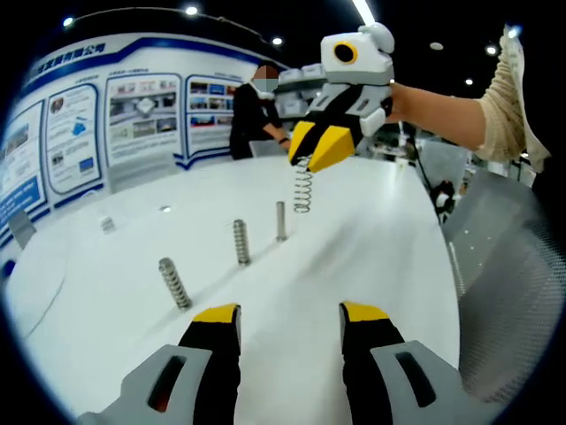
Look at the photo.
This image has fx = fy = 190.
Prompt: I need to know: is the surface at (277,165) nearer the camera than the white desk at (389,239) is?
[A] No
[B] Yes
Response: [A]

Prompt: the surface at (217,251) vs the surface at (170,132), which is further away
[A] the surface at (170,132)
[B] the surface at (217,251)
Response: [A]

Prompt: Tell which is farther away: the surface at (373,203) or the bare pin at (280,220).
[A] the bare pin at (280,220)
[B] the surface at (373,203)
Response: [B]

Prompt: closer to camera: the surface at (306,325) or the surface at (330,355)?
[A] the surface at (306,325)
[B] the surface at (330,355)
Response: [B]

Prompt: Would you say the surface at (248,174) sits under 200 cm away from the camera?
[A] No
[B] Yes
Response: [B]

